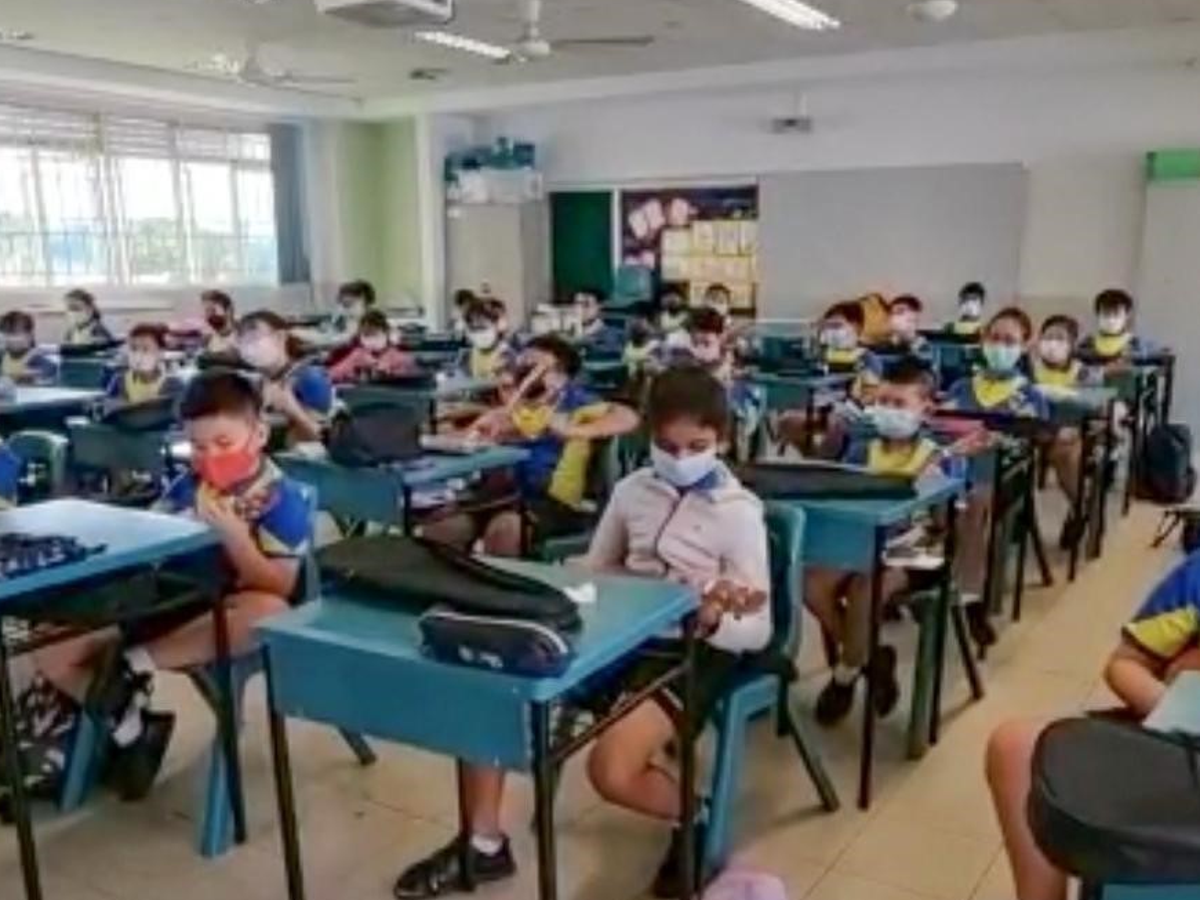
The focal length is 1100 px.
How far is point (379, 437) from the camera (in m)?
3.455
